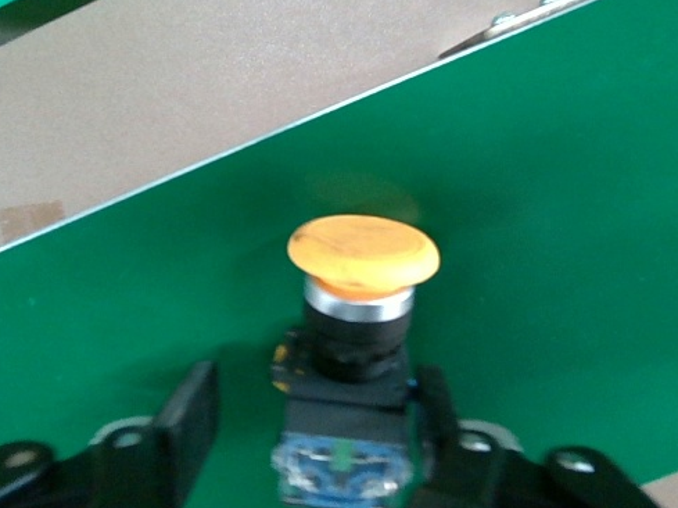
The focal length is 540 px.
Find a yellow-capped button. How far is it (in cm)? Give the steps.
Position in the image: (365, 257)
Endpoints: (291, 258), (438, 258)
Size in pixels = 438 - 291 = 147 px
Actual size: about 3.6 cm
Distance from the camera = focal length * actual size / size in pixels = 540 * 3.6 / 147 = 13.2 cm
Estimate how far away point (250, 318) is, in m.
0.161
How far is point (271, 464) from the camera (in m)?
0.169
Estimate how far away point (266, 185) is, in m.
0.154
